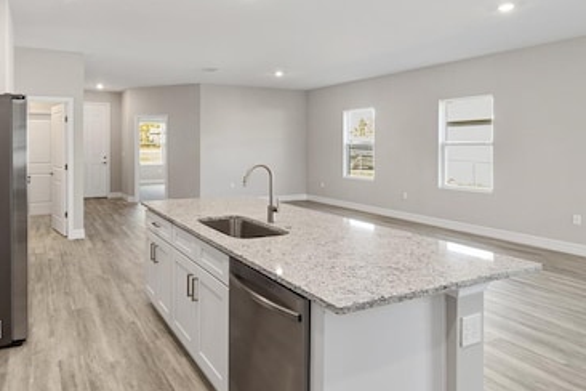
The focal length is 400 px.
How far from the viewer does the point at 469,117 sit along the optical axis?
683 cm

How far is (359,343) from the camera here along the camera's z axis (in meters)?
1.58

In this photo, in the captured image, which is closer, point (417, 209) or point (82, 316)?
point (82, 316)

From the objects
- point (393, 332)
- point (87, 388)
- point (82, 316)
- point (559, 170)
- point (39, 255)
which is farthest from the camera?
point (559, 170)

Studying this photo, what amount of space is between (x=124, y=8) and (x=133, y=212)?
15.7 ft

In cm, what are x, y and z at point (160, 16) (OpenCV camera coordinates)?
(-139, -188, 377)

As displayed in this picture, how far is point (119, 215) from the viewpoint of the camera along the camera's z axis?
23.1 feet

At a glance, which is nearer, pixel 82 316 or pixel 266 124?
pixel 82 316

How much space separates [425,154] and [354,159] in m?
1.76

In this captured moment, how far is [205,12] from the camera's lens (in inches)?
146

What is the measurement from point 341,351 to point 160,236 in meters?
1.81

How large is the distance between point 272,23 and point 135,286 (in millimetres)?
3129

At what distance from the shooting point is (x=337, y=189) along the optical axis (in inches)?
360

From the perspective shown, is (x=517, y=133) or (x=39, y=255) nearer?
(x=39, y=255)

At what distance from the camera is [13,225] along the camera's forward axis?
91.6 inches

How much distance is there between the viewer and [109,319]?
3067 millimetres

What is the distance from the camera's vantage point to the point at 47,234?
545 cm

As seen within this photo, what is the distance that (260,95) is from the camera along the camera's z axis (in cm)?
900

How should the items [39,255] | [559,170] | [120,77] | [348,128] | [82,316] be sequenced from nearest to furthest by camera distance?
[82,316] → [39,255] → [559,170] → [120,77] → [348,128]

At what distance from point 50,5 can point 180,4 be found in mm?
1246

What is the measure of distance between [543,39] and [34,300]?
6556mm

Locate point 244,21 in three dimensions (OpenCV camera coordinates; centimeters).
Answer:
(-55, -191, 411)

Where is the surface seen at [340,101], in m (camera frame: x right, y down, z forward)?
(0.95, -2.10, 8.82)
